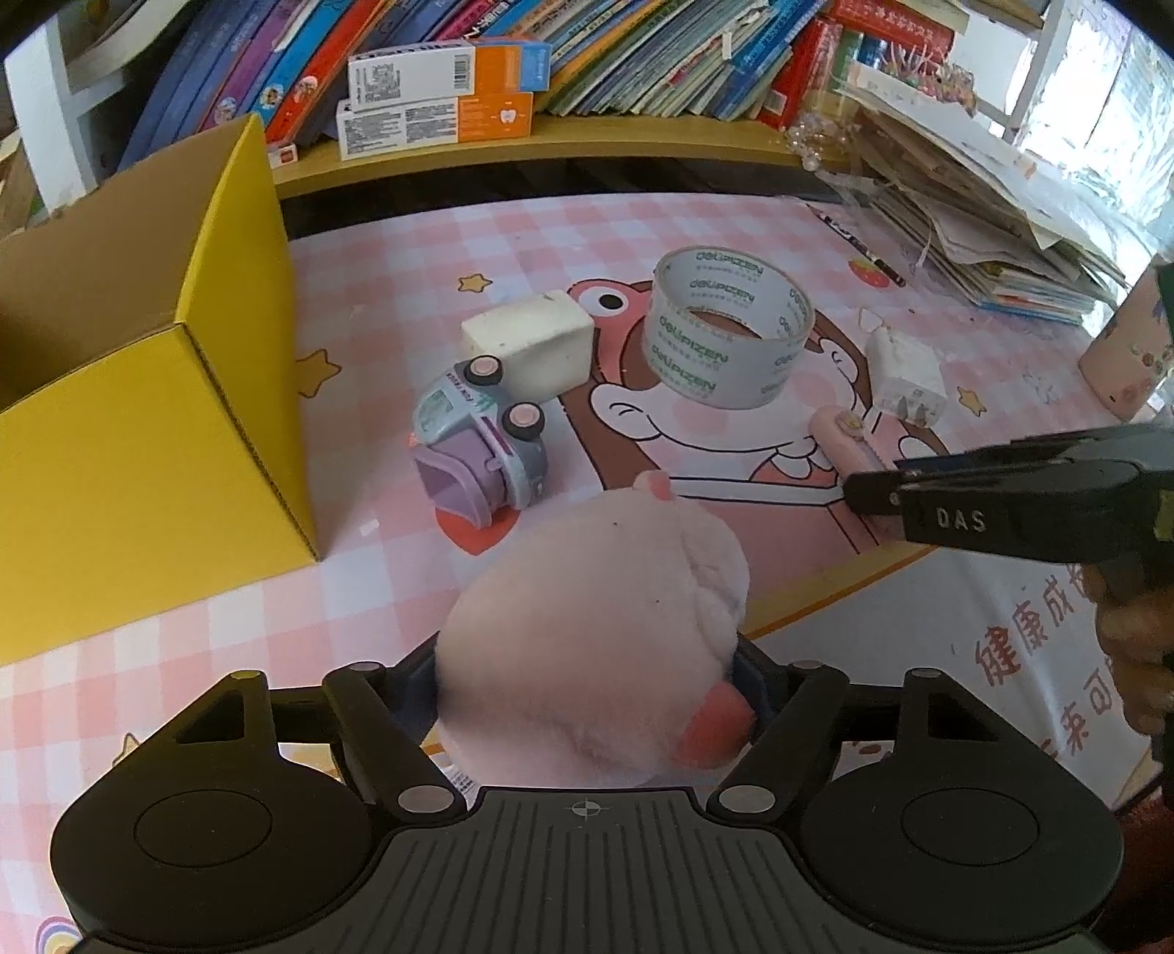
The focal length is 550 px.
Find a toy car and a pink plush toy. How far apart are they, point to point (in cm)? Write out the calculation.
Toy car: at (478, 452), depth ≈ 18.5 cm
Pink plush toy: at (585, 657), depth ≈ 10.5 cm
Gap in the image plane ≈ 6.1 cm
Depth gap = 18.5 - 10.5 = 8.0 cm
Straight-line distance = √(gap in the image plane² + depth gap²) = √(6.1² + 8.0²) = 10.1 cm
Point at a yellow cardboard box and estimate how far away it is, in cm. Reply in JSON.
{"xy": [152, 472], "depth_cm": 12.0}
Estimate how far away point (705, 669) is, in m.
0.110
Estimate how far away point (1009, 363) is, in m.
0.335
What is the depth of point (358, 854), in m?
0.048
